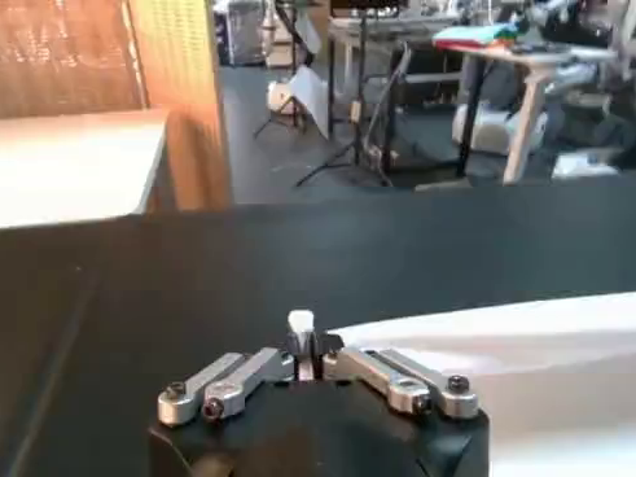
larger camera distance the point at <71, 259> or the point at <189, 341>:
The point at <71, 259>
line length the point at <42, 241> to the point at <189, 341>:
27.9 centimetres
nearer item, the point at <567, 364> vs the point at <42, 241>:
The point at <567, 364>
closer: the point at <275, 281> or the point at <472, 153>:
The point at <275, 281>
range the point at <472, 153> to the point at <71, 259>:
299.3 centimetres
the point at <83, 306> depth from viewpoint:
40.0 centimetres
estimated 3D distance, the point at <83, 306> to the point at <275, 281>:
19.0 centimetres
